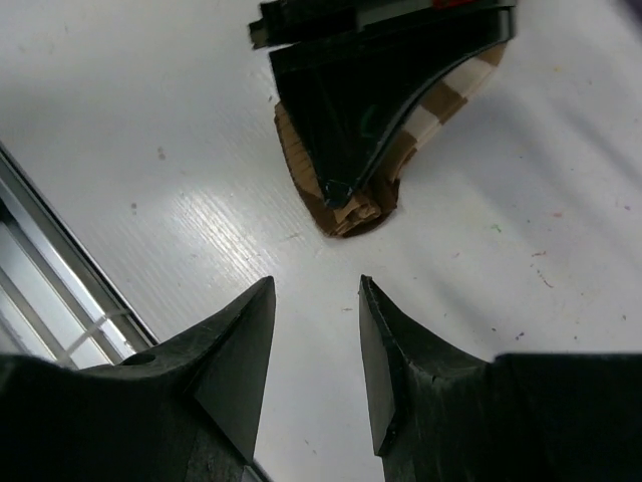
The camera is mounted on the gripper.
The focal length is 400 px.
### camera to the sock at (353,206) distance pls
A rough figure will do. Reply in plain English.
Its depth is about 226 millimetres.

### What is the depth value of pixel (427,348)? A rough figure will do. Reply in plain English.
I'd estimate 82 millimetres.

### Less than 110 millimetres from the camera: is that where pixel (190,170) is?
No

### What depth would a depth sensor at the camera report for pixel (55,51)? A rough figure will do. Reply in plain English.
Roughly 280 millimetres from the viewpoint.

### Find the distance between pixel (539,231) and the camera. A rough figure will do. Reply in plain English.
The camera is 245 millimetres from pixel (539,231).

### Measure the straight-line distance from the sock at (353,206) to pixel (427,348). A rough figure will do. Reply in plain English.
Roughly 150 millimetres in a straight line.

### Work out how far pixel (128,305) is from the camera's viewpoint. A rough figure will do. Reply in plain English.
Its depth is about 266 millimetres.

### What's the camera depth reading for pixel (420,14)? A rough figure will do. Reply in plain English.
137 millimetres or so.

